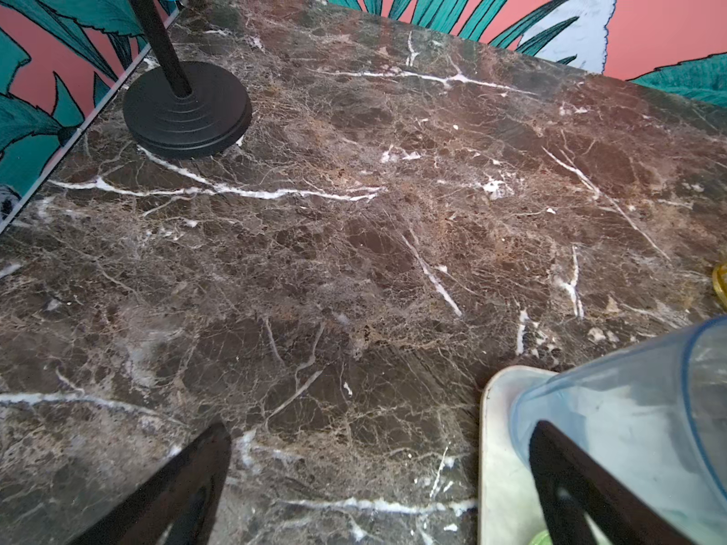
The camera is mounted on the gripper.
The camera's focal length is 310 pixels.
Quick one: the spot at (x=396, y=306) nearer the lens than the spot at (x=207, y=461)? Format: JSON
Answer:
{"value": false}
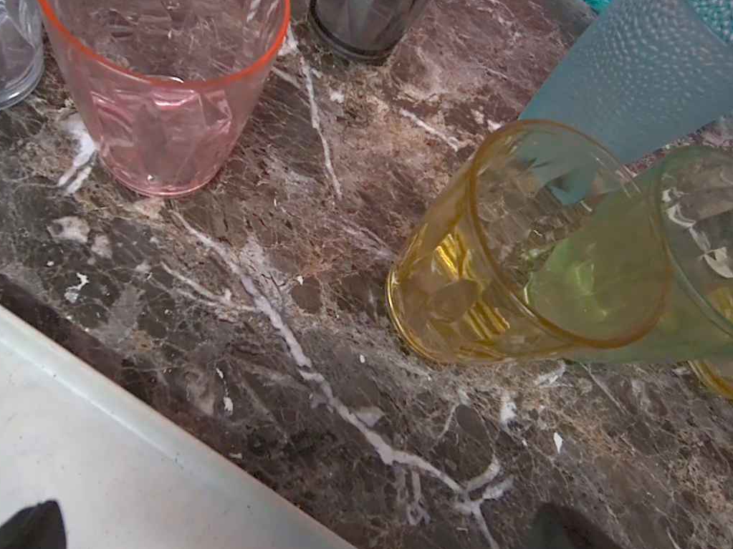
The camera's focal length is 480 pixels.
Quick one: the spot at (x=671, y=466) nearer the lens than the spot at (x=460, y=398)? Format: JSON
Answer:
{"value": false}
